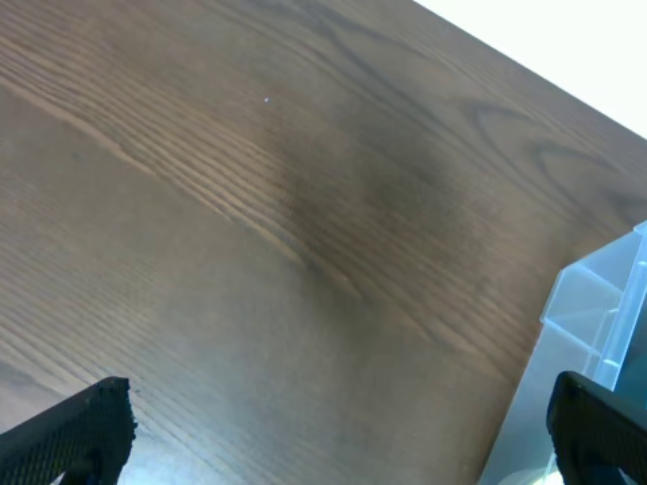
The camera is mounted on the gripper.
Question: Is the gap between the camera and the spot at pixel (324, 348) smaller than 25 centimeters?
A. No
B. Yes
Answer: A. No

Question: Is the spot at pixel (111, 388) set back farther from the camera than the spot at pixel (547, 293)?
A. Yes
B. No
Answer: B. No

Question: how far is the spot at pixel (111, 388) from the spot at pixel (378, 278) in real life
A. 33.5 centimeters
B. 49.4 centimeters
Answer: A. 33.5 centimeters

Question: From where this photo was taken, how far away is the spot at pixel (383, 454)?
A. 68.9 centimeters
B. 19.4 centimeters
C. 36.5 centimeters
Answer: C. 36.5 centimeters

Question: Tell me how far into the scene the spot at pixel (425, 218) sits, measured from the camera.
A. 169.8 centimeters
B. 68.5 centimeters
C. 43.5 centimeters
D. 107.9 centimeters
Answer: C. 43.5 centimeters

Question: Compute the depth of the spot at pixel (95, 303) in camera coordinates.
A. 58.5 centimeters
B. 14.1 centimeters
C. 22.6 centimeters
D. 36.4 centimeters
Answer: D. 36.4 centimeters

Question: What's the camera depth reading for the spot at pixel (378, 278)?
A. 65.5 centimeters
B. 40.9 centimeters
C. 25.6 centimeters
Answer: B. 40.9 centimeters

